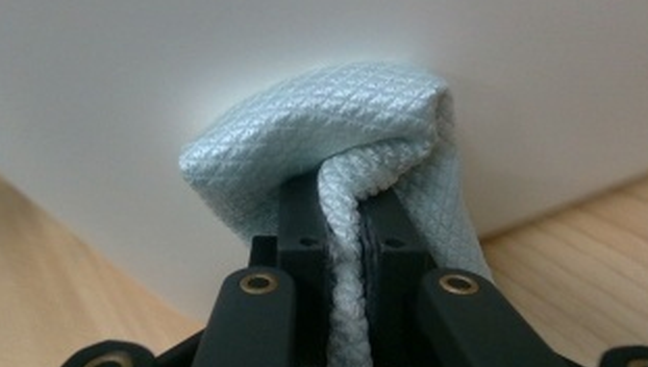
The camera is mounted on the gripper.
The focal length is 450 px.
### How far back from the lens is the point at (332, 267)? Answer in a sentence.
Seen from the camera, the point at (332, 267) lies at a depth of 3.4 inches.

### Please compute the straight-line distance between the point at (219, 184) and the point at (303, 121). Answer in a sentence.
The Euclidean distance from the point at (219, 184) to the point at (303, 121) measures 0.8 inches.

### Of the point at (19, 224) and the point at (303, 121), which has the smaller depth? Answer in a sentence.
Of the two, the point at (19, 224) and the point at (303, 121), the one nearest the camera is the point at (303, 121).

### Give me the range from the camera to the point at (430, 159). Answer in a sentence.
The range from the camera to the point at (430, 159) is 4.1 inches.

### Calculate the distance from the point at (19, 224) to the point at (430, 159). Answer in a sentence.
The straight-line distance between the point at (19, 224) and the point at (430, 159) is 9.3 inches.

